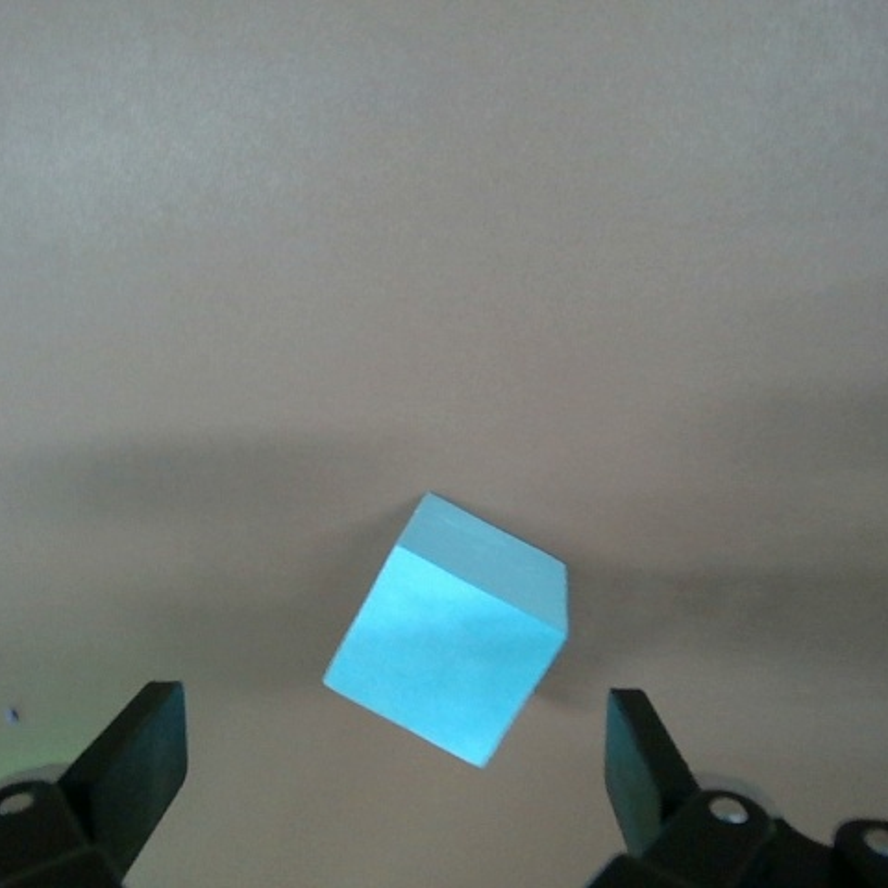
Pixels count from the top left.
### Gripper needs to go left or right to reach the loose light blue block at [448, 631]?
right

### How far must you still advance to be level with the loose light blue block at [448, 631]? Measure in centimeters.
6.5

